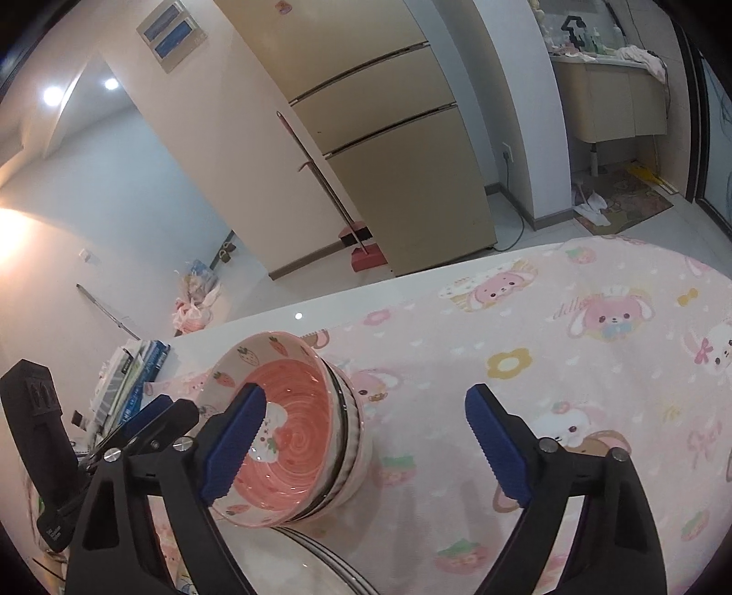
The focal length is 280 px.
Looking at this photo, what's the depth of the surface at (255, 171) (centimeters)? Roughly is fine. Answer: 137cm
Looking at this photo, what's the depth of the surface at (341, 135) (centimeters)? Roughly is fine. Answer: 84cm
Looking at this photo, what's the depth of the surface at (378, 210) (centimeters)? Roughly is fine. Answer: 107cm
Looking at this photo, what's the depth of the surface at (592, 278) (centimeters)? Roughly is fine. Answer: 19cm
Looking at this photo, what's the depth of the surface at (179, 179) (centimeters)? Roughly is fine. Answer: 252cm
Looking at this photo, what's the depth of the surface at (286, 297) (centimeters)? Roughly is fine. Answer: 176cm
